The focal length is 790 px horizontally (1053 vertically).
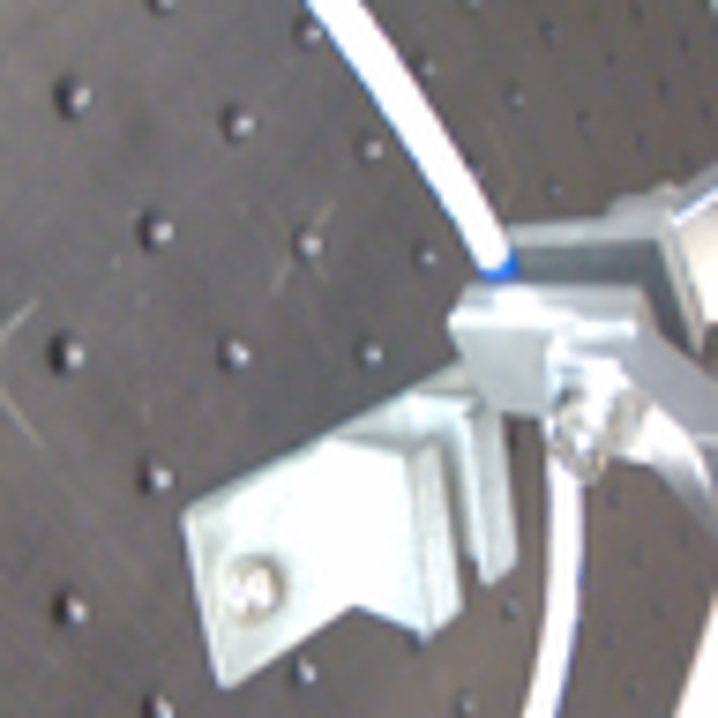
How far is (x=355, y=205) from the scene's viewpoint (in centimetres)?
17.4

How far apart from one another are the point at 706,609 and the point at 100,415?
25.5 centimetres

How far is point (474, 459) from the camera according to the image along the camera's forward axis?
0.532 feet

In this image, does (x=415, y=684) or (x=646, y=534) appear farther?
(x=646, y=534)

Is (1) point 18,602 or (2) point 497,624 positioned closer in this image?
(1) point 18,602

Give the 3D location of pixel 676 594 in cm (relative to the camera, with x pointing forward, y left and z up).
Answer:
(27.6, -12.0, -6.7)

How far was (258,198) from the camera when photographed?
15.8cm

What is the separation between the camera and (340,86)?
0.171m

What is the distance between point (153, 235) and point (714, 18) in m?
0.256

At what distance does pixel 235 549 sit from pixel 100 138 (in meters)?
0.065

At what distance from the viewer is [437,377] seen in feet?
0.624

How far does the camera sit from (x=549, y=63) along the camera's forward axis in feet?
0.719

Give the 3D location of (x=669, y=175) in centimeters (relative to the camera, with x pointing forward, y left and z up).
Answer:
(26.6, -11.2, 4.9)

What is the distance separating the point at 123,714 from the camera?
0.141 metres

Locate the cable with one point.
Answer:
(355,63)

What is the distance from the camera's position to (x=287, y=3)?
161mm

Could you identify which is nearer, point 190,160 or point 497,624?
point 190,160

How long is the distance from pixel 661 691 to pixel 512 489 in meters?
0.116
